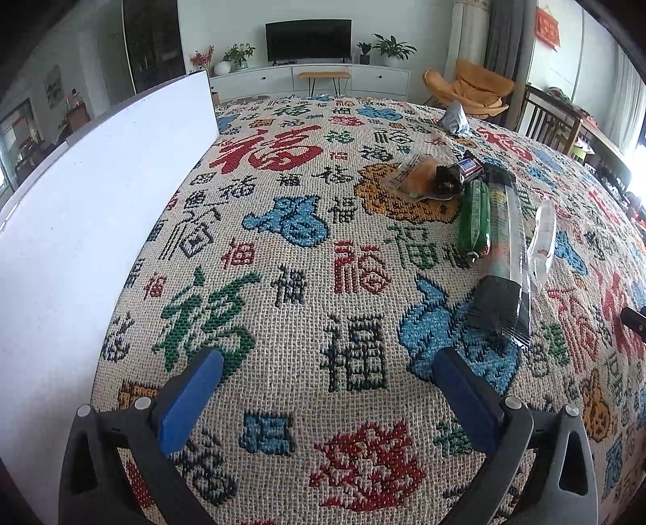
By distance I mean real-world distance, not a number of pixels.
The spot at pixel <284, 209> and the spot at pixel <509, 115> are 267 cm apart.
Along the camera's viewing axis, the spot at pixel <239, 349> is 11 cm out.
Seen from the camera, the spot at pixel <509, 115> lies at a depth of 149 cm.
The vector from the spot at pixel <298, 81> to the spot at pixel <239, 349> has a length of 271 cm.
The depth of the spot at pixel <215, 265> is 14 cm.
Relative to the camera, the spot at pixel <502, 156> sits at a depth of 27 cm.
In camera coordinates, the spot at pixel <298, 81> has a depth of 192 cm.
